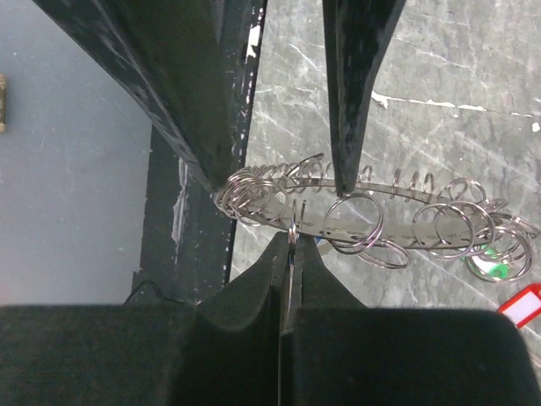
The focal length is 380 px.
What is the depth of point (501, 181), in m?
0.314
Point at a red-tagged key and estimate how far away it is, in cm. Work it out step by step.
Pixel: (532, 300)
Edges: (519, 293), (535, 316)
Apparent size = sqrt((535 - 519)^2 + (316 - 293)^2) = 28 px
Real size ≈ 2.2 cm
Depth = focal length * real size / apparent size = 380 * 2.2 / 28 = 29.9 cm
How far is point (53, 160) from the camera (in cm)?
48.7
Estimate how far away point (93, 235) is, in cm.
47.3
